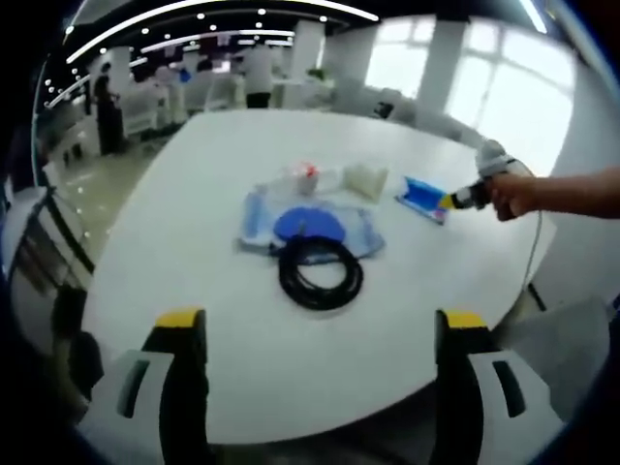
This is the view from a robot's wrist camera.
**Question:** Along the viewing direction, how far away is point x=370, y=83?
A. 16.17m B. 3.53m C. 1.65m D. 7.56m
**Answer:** B

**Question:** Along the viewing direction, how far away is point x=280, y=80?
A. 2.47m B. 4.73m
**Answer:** A

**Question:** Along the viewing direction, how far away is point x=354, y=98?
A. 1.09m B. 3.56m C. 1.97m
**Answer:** C

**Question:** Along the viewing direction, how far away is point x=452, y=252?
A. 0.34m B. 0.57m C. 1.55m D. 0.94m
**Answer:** A

